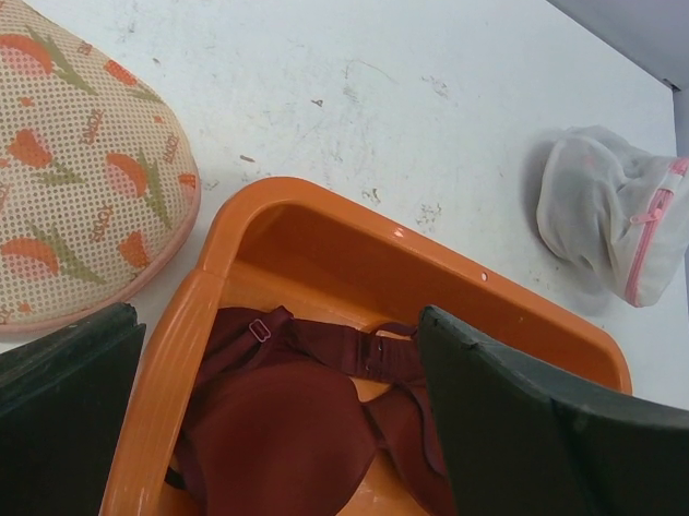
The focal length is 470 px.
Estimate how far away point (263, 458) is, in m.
0.31
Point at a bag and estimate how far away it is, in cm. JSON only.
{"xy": [617, 196], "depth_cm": 46.2}
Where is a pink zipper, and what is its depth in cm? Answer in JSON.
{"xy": [650, 218], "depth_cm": 43.8}
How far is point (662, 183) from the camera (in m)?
0.45
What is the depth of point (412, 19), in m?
0.49
